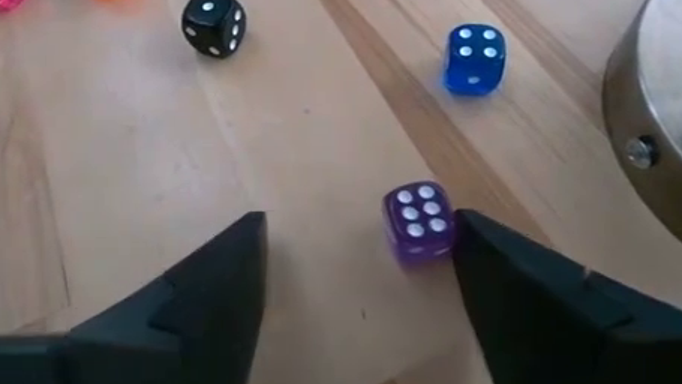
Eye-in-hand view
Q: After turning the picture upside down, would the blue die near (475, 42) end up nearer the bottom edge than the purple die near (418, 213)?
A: Yes
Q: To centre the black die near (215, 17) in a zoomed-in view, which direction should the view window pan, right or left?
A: Left
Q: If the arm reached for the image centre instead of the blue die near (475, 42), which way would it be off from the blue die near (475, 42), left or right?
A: Left
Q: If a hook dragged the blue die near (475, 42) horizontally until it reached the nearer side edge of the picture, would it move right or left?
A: Right
